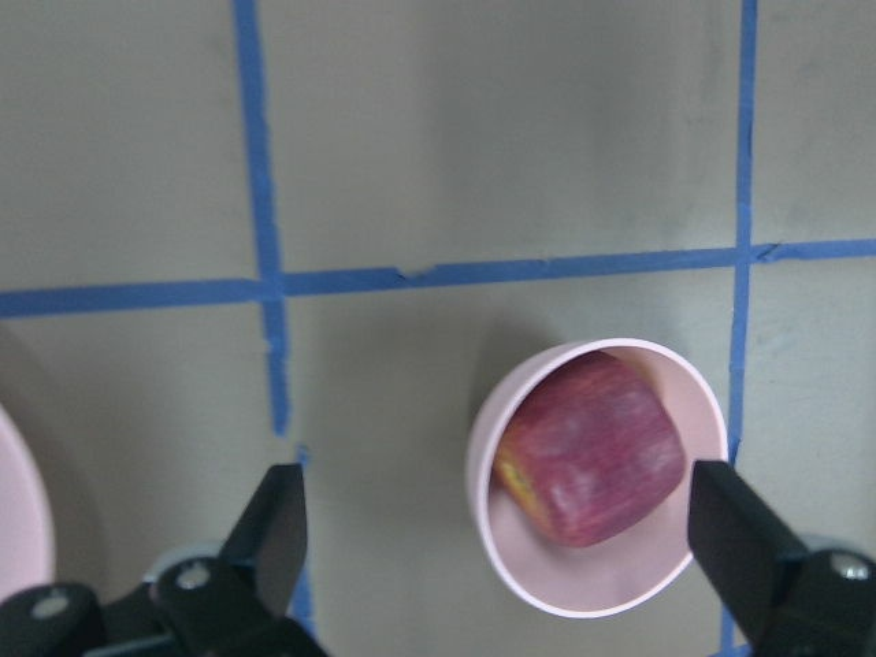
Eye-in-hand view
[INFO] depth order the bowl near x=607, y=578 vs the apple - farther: The bowl.
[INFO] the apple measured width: 2.8 inches.
